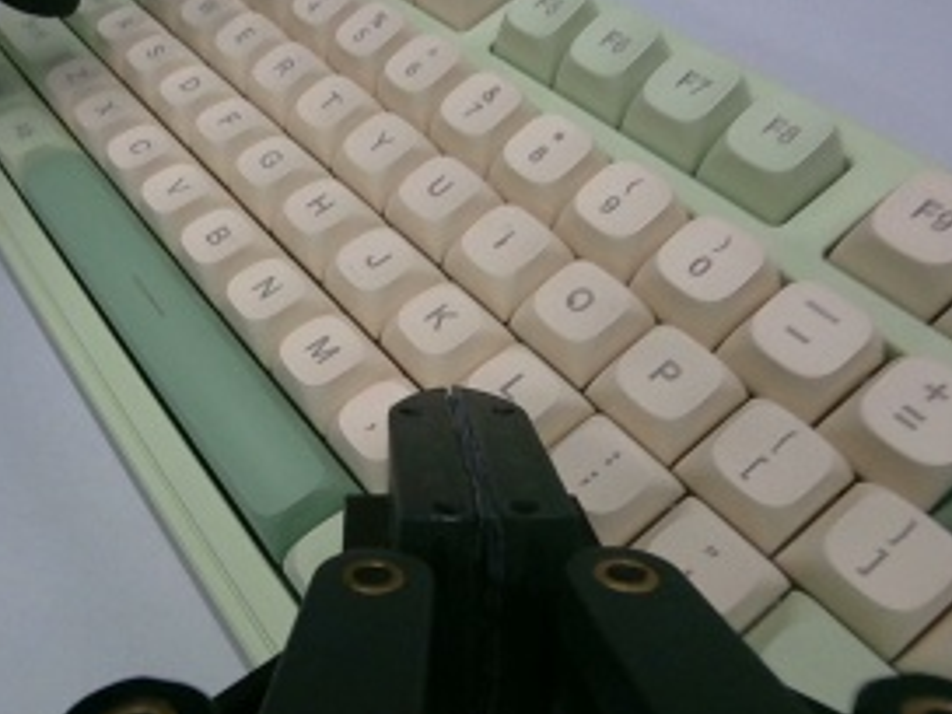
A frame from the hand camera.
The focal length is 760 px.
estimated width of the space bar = 2 cm
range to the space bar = 12 cm
